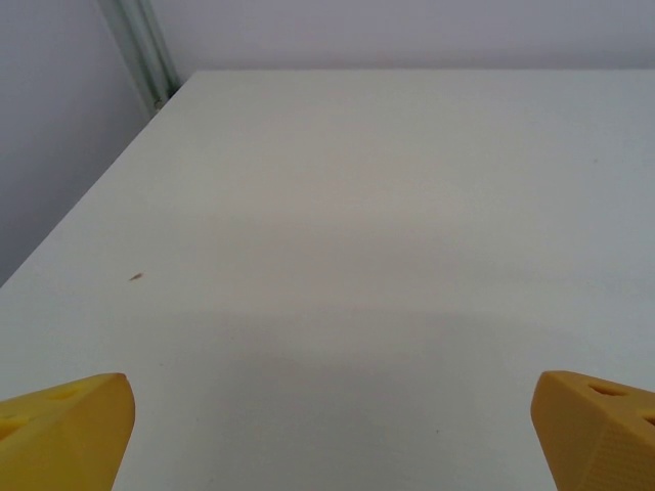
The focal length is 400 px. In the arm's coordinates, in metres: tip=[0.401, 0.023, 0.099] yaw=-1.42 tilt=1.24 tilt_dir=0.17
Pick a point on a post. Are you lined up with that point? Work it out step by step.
Post: pixel (143, 51)
Where the gripper would land if it went straight down: below the image
Offset right in the image ~ -0.185 m
Offset up in the image ~ 0.364 m
Image right, in the arm's axes = (cos(yaw), sin(yaw)) = (cos(-1.42), sin(-1.42)) = (0.150, -0.989)
Image up, in the arm's axes = (-sin(yaw), cos(yaw)) = (0.989, 0.150)
Move = offset right * image right + offset up * image up = -0.185 * (0.150, -0.989) + 0.364 * (0.989, 0.150) = (0.332, 0.238) m
Goal = tip + move = (0.401, 0.023) + (0.332, 0.238) = (0.733, 0.261) m
Distance to move = sqrt(0.332**2 + 0.238**2) = 0.408 m
Lined up (within 0.02 m)? 0.408 >= 0.02, so no
